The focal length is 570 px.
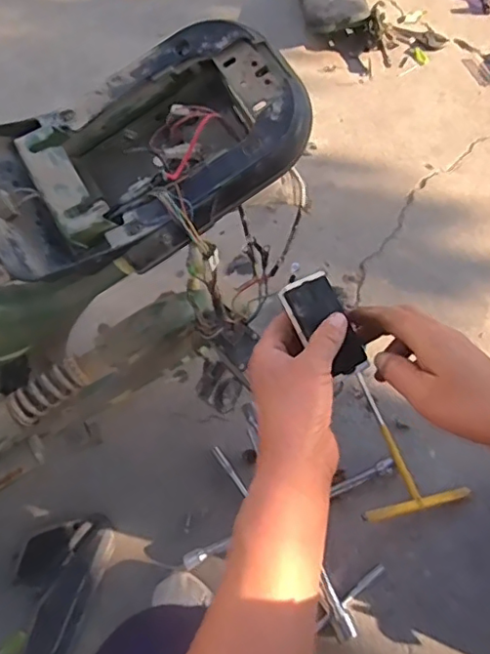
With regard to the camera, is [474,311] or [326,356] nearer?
[326,356]

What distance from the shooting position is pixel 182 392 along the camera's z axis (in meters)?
0.998

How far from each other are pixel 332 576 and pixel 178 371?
40.3cm

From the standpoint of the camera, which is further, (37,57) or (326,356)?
(37,57)

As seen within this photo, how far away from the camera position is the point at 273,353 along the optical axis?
42.6cm

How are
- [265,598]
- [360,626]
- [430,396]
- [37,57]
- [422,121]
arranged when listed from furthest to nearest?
1. [37,57]
2. [422,121]
3. [360,626]
4. [430,396]
5. [265,598]

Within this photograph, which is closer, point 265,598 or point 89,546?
point 265,598

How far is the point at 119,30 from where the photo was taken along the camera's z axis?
1469mm

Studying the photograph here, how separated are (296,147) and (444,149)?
0.766 m

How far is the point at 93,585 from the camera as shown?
87.7 cm

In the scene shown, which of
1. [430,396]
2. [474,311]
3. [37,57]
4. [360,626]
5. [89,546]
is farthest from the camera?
[37,57]

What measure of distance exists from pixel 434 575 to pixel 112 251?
0.650m

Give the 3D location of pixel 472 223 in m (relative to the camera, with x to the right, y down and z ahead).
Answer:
(0.441, -0.202, 1.086)

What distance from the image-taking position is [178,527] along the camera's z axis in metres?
0.905

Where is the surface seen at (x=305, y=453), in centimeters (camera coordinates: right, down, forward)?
(3.9, 8.0, 37.8)

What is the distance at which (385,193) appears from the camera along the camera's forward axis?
1.151m

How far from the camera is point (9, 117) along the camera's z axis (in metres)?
1.384

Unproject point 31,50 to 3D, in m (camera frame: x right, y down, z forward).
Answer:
(-0.571, -0.740, 1.467)

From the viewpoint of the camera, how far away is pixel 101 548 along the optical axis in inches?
35.35

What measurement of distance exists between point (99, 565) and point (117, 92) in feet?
2.226

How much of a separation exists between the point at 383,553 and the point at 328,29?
112.6 cm

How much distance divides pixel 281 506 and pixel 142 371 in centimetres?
50.0

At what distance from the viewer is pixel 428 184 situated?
113.5 centimetres
